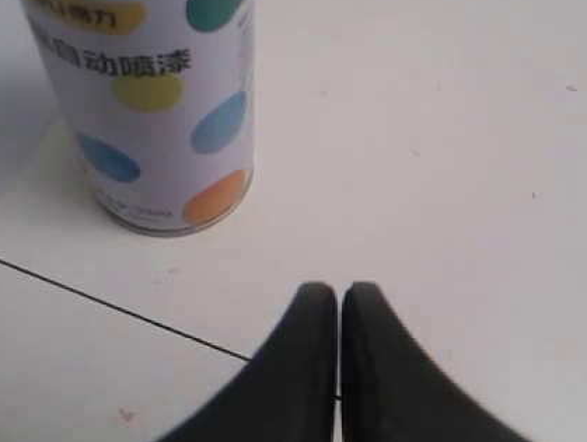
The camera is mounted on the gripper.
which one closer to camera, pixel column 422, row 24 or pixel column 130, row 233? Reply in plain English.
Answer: Of pixel column 422, row 24 and pixel column 130, row 233, the lower depth value goes to pixel column 130, row 233.
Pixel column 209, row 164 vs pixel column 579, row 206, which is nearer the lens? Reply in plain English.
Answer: Between pixel column 209, row 164 and pixel column 579, row 206, the one that comes first in depth is pixel column 209, row 164.
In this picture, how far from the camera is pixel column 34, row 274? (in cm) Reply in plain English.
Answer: From the look of it, pixel column 34, row 274 is 24.8 cm from the camera.
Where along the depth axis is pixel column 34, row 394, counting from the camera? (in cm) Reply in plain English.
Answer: Relative to the camera, pixel column 34, row 394 sits at a depth of 22.9 cm.
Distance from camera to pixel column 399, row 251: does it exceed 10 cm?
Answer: Yep
